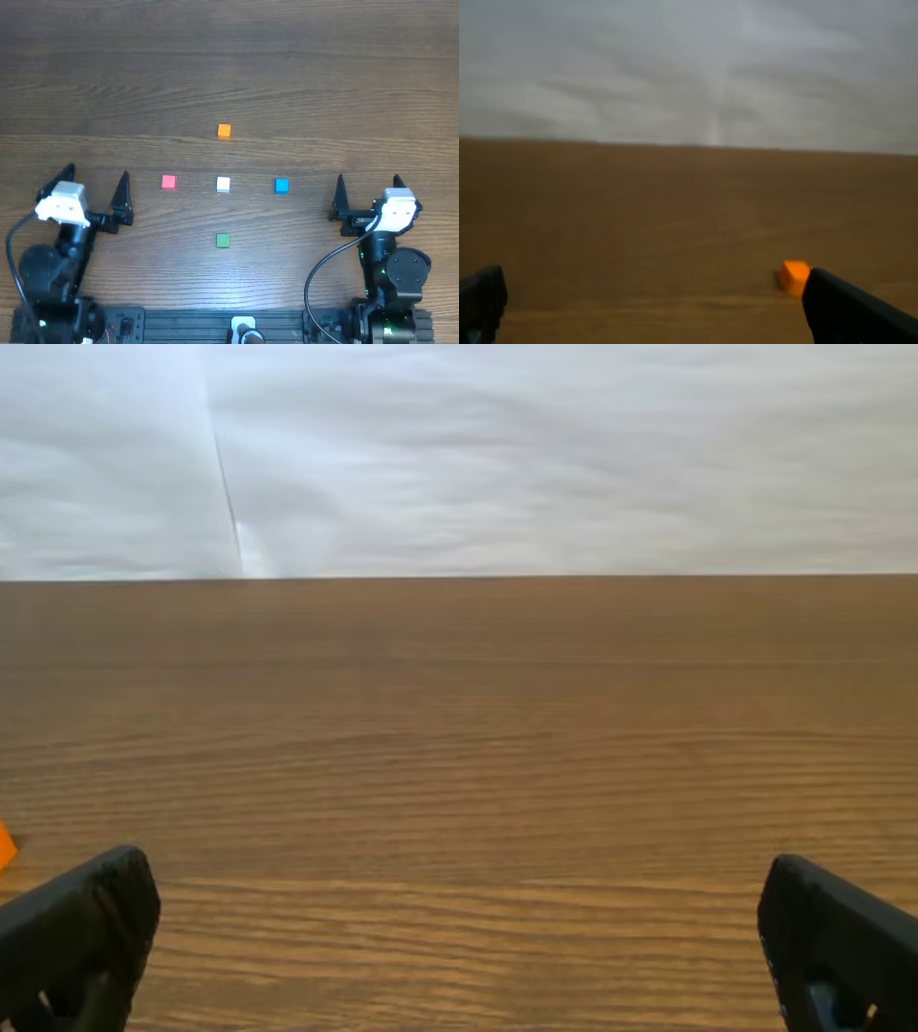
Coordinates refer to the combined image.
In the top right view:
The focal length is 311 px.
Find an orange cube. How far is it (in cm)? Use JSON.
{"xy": [793, 275], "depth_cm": 33.6}
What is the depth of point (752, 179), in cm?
58.1
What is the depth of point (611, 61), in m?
0.569
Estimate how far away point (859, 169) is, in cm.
67.4
